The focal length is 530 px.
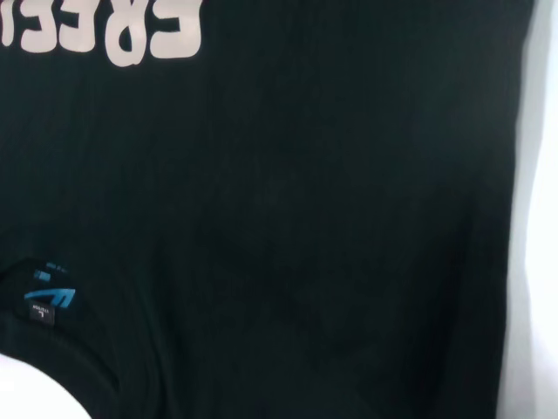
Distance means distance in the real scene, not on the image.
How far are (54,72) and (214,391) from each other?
8.55 inches

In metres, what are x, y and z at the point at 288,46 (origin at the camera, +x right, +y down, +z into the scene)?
(0.002, -0.076, 0.246)

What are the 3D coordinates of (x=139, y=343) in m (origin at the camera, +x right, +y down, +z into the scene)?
(-0.076, 0.070, 0.280)

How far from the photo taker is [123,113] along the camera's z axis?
0.298 metres

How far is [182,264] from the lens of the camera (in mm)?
269

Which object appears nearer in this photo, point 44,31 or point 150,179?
point 150,179

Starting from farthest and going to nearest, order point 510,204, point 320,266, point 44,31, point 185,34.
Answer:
point 44,31 > point 185,34 > point 320,266 > point 510,204

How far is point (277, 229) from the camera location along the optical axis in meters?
0.243

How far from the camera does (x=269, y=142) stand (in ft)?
0.813

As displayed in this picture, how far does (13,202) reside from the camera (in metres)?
0.343

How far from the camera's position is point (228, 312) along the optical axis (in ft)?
0.831

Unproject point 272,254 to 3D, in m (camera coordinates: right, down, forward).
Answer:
(-0.005, 0.020, 0.243)

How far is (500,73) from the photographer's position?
19.9 cm

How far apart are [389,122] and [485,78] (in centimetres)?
3.9

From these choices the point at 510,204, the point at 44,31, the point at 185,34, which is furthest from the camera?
the point at 44,31

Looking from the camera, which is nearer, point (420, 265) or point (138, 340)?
point (420, 265)

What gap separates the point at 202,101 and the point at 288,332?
0.123 meters

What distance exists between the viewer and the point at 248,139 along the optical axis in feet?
0.833

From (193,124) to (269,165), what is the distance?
0.053 metres

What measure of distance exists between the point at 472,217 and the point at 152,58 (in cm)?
18.9

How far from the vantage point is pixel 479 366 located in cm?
19.7

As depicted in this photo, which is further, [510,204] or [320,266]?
[320,266]

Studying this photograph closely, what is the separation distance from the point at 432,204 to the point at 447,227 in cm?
1.1
